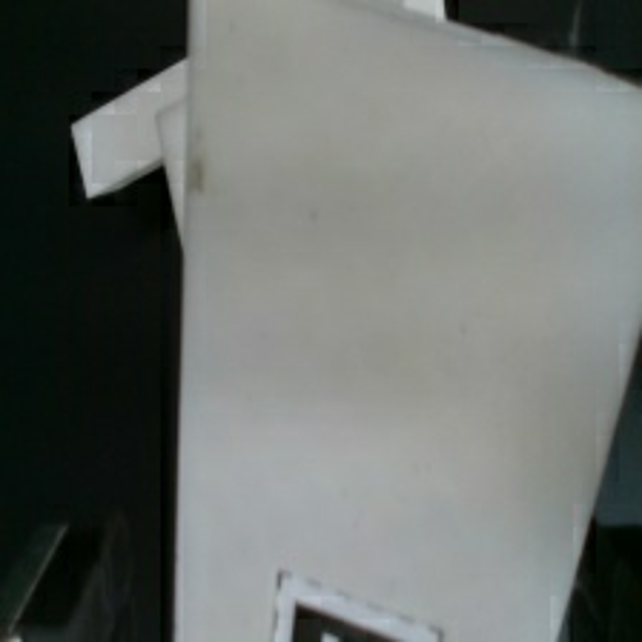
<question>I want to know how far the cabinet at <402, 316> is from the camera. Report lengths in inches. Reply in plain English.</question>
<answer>It's roughly 2.3 in from the lens.</answer>
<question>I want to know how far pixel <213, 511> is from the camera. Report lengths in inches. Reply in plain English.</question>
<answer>It's roughly 2.7 in from the lens.</answer>
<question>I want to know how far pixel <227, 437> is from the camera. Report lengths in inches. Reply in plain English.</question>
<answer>It's roughly 2.5 in from the lens.</answer>
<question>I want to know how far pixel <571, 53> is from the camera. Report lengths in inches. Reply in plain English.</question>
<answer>It's roughly 8.6 in from the lens.</answer>
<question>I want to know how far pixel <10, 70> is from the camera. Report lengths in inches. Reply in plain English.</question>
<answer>It's roughly 9.4 in from the lens.</answer>
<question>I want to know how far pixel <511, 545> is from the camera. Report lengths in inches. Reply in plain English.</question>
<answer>It's roughly 2.5 in from the lens.</answer>
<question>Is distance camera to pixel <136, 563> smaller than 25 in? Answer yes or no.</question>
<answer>Yes.</answer>
